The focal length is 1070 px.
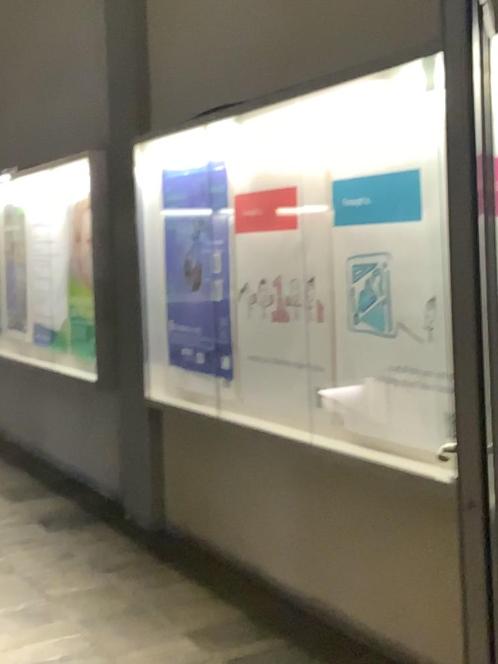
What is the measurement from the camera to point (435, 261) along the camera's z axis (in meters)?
3.65

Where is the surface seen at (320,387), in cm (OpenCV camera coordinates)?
(30, 23, 443)

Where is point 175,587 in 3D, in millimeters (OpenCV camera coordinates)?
(-340, 1182, 5104)

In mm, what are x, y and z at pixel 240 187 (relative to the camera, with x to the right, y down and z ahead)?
(-40, -672, 4929)

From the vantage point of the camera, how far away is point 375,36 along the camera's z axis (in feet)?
12.8

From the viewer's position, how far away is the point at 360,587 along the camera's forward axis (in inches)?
170

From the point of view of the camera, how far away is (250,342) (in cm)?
494

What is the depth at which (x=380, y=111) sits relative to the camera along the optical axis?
12.7 ft

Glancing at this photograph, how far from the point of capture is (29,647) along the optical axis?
14.4 feet

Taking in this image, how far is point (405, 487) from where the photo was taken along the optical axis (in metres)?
3.91

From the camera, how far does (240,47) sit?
4.83 meters

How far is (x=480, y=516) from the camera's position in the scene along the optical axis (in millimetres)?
1886
